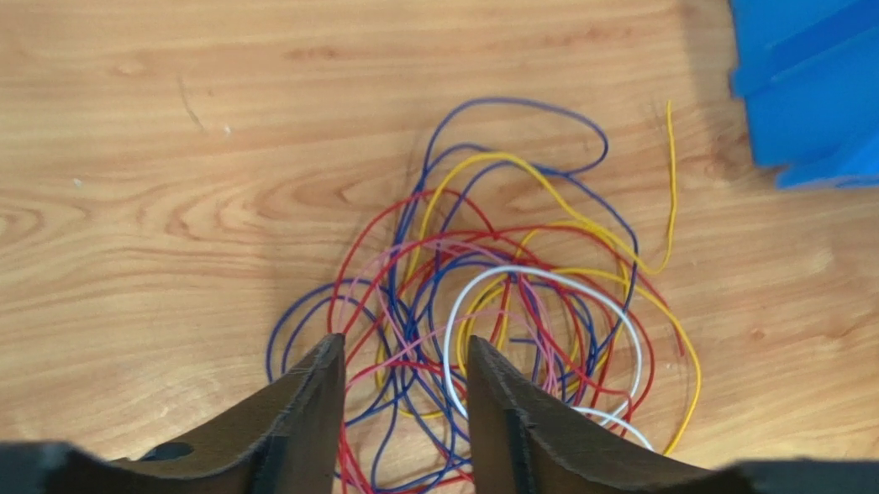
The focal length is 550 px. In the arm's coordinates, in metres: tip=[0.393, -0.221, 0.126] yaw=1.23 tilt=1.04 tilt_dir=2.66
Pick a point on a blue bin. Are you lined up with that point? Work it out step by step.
Blue bin: pixel (834, 78)
Where the gripper would land if lowered straight down: (350, 356)
Error right in the image ≈ 0.223 m
Error up in the image ≈ 0.136 m
Image right, in the arm's axes = (cos(yaw), sin(yaw)) = (cos(1.23), sin(1.23)) = (0.334, 0.942)
Image up, in the arm's axes = (-sin(yaw), cos(yaw)) = (-0.942, 0.334)
Move = error right * image right + error up * image up = 0.223 * (0.334, 0.942) + 0.136 * (-0.942, 0.334) = (-0.054, 0.255) m
Goal = tip + move = (0.393, -0.221) + (-0.054, 0.255) = (0.339, 0.034) m
Length of the move = sqrt((-0.054)^2 + 0.255^2) = 0.261 m
Lined up (within 0.02 m)? 0.261 >= 0.02, so no
